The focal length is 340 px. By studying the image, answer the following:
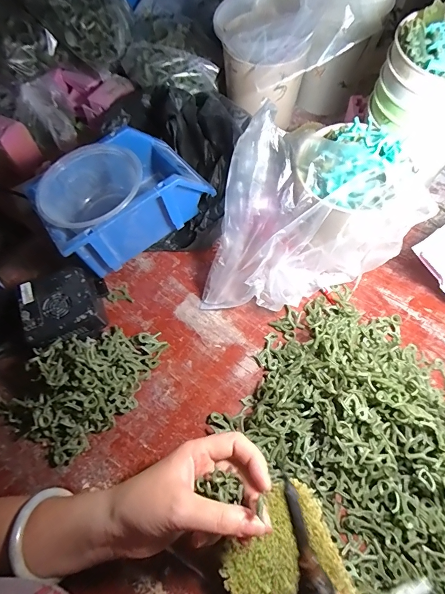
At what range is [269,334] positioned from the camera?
0.396 m

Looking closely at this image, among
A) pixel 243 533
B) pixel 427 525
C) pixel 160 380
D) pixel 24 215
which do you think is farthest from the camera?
pixel 24 215

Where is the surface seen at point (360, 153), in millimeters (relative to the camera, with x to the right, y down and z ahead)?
(131, -137, 325)

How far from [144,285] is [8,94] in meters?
0.387

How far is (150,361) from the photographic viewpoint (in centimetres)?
38.7

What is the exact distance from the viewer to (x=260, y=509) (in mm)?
261

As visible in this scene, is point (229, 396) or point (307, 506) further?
point (229, 396)

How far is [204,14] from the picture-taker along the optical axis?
0.519 metres

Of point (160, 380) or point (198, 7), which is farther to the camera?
point (198, 7)

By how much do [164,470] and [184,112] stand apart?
41.2 centimetres

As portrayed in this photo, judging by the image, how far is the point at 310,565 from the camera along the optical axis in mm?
191

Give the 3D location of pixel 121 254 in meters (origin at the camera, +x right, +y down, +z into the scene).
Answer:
(-0.117, -0.049, 0.396)

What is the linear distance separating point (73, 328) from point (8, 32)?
0.384 meters

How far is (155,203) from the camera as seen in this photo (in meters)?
0.363

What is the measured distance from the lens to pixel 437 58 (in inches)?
11.95

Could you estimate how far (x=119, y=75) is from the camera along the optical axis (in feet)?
1.739

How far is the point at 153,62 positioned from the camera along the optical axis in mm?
474

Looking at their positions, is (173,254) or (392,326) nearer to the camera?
(392,326)

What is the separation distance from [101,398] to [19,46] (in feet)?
1.499

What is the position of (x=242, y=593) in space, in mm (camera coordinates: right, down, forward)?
(16, 235, 272)

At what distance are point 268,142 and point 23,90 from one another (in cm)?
41.4

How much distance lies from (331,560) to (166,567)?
14.7cm

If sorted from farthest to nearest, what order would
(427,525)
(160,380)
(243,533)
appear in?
(160,380)
(427,525)
(243,533)
